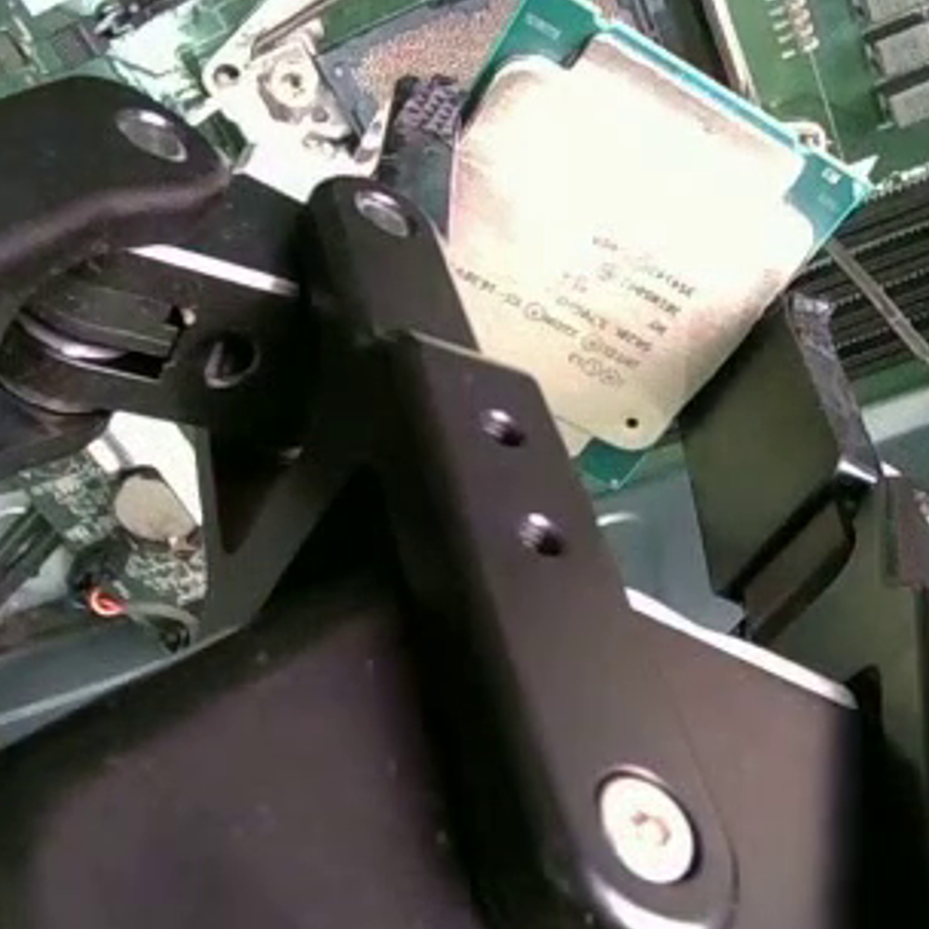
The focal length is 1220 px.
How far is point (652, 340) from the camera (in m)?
0.155
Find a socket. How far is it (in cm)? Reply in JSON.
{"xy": [459, 38], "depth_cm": 22.0}
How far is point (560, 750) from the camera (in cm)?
6.7
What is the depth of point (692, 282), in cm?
15.0
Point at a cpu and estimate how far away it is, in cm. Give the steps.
Position in the image: (627, 236)
Edges: (456, 123), (754, 326)
Size in the image = √((754 - 456)² + (326 - 123)²) = 361 px
Real size ≈ 4.5 cm
Distance from the camera = focal length × real size / size in the image = 1220 × 4.5 / 361 = 15.2 cm
